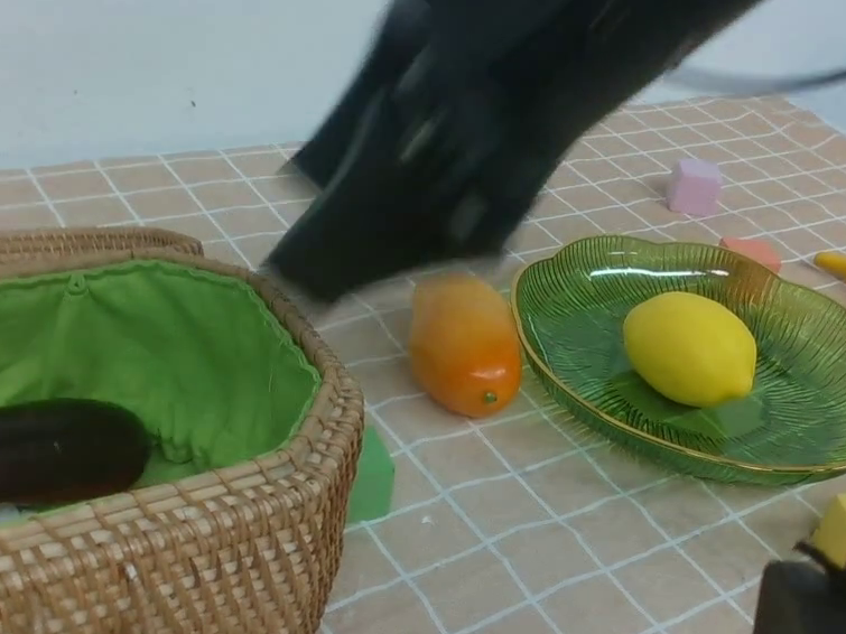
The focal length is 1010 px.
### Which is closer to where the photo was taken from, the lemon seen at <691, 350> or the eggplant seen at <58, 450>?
The eggplant.

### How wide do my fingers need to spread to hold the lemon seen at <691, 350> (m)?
0.081 m.

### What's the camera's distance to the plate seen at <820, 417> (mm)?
644 mm.

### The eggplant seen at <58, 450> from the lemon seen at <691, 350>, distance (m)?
0.376 m.

